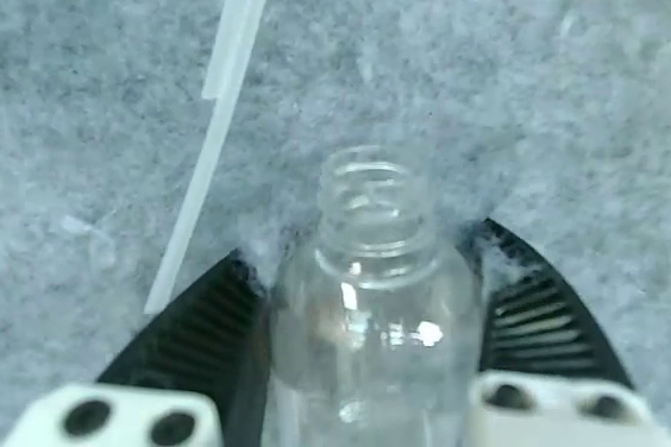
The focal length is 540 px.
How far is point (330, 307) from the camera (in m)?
0.108
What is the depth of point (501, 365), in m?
0.086
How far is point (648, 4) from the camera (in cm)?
9.6
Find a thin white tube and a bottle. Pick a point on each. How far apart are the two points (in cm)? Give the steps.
Thin white tube: pixel (195, 191), depth ≈ 11.6 cm
Bottle: pixel (338, 348), depth ≈ 10.7 cm
Offset in the image plane ≈ 4.4 cm
Depth offset = 11.6 - 10.7 = 0.9 cm
Distance = √(offset in the image plane² + depth offset²) = √(4.4² + 0.9²) = 4.5 cm
